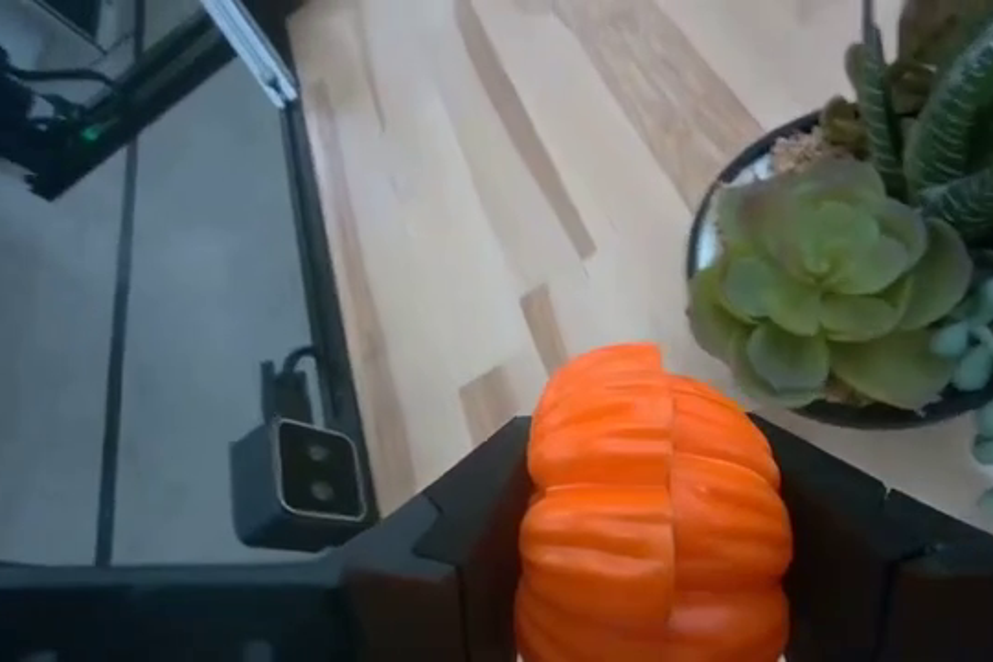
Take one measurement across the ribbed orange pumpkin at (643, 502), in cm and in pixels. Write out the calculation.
Physical size ≈ 3.3 cm
Opposite edges: (530, 502), (784, 502)
Apparent size = 784 - 530 = 254 px
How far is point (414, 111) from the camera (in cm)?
37.3
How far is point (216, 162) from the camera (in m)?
0.470
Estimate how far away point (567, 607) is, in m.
0.068
